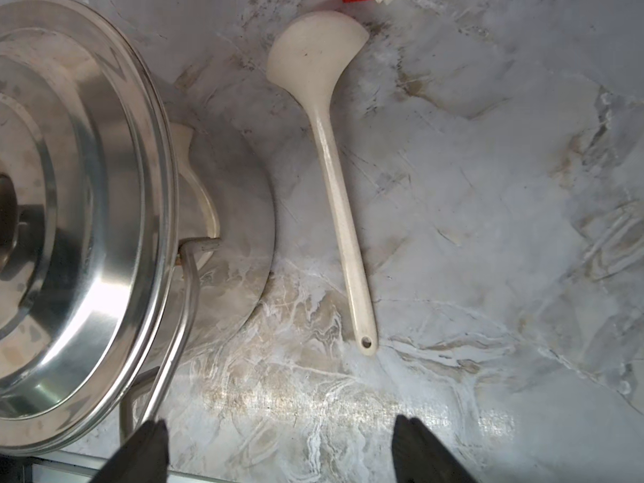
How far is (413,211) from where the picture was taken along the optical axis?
1.009ft

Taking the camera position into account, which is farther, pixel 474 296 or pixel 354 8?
pixel 354 8

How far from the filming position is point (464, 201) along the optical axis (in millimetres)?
298

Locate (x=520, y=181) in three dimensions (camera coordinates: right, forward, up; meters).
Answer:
(0.147, 0.288, 0.042)

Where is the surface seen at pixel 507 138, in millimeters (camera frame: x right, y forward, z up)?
(140, 290, 74)

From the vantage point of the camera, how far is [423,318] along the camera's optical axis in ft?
1.005

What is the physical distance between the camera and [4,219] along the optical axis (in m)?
0.175

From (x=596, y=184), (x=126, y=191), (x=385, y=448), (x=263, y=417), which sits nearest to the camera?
(x=126, y=191)

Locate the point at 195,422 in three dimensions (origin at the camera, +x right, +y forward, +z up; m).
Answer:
(-0.131, 0.358, -0.172)

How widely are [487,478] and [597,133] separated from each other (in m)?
0.251

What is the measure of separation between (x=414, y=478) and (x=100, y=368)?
16.6cm

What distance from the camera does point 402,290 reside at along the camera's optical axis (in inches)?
12.22

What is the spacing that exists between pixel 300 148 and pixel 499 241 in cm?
18.0

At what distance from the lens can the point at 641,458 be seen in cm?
27.2

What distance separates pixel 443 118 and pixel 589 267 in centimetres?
14.5

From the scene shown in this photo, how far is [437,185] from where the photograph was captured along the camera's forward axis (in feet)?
0.993

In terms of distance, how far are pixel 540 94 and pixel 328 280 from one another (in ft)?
0.691

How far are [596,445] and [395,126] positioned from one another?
0.261 meters

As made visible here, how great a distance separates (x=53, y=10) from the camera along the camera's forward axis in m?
0.189

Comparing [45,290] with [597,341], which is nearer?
[45,290]

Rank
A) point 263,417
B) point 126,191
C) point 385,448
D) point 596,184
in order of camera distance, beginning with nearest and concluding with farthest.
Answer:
1. point 126,191
2. point 596,184
3. point 385,448
4. point 263,417

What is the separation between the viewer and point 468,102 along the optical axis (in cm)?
29.7
